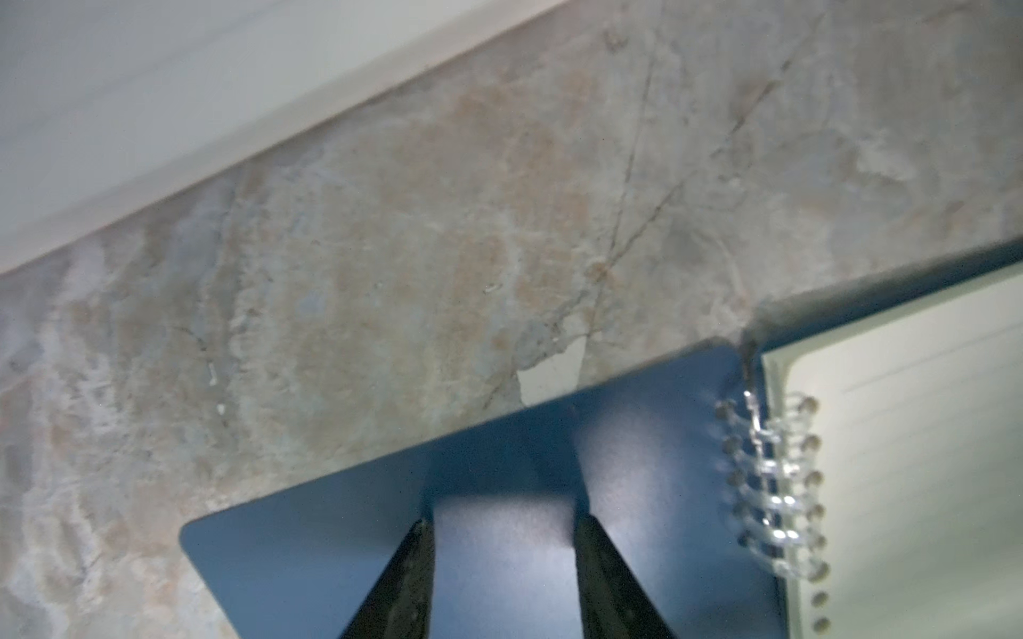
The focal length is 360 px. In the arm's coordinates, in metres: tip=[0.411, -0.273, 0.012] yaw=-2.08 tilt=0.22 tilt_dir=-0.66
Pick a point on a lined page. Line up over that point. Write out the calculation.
Lined page: pixel (914, 376)
Where the gripper would land: (505, 518)
Offset right in the image: about 0.104 m
Offset up in the image: about 0.037 m
Image right, in the arm's axes = (cos(yaw), sin(yaw)) = (cos(-2.08), sin(-2.08)) = (-0.487, -0.873)
Image up, in the arm's axes = (-sin(yaw), cos(yaw)) = (0.873, -0.487)
Move = offset right * image right + offset up * image up = 0.104 * (-0.487, -0.873) + 0.037 * (0.873, -0.487) = (-0.018, -0.109) m
New position = tip + move = (0.411, -0.273) + (-0.018, -0.109) = (0.393, -0.382) m
Length of the move = sqrt((-0.018)^2 + (-0.109)^2) = 0.110 m
Lined up already (within 0.02 m)? 0.110 >= 0.02, so no
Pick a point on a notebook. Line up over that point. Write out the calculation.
Notebook: pixel (797, 484)
Where the gripper would land: (505, 518)
Offset right in the image: about 0.081 m
Offset up in the image: about 0.007 m
Image right, in the arm's axes = (cos(yaw), sin(yaw)) = (cos(-2.08), sin(-2.08)) = (-0.487, -0.873)
Image up, in the arm's axes = (-sin(yaw), cos(yaw)) = (0.873, -0.487)
Move = offset right * image right + offset up * image up = 0.081 * (-0.487, -0.873) + 0.007 * (0.873, -0.487) = (-0.033, -0.074) m
New position = tip + move = (0.411, -0.273) + (-0.033, -0.074) = (0.378, -0.347) m
Length of the move = sqrt((-0.033)^2 + (-0.074)^2) = 0.081 m
Lined up already (within 0.02 m)? 0.081 >= 0.02, so no
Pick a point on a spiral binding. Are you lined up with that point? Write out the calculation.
Spiral binding: pixel (772, 449)
Where the gripper would land: (505, 518)
Offset right in the image: about 0.071 m
Offset up in the image: about 0.018 m
Image right, in the arm's axes = (cos(yaw), sin(yaw)) = (cos(-2.08), sin(-2.08)) = (-0.487, -0.873)
Image up, in the arm's axes = (-sin(yaw), cos(yaw)) = (0.873, -0.487)
Move = offset right * image right + offset up * image up = 0.071 * (-0.487, -0.873) + 0.018 * (0.873, -0.487) = (-0.019, -0.071) m
New position = tip + move = (0.411, -0.273) + (-0.019, -0.071) = (0.392, -0.344) m
Length of the move = sqrt((-0.019)^2 + (-0.071)^2) = 0.073 m
Lined up (within 0.02 m)? 0.073 >= 0.02, so no
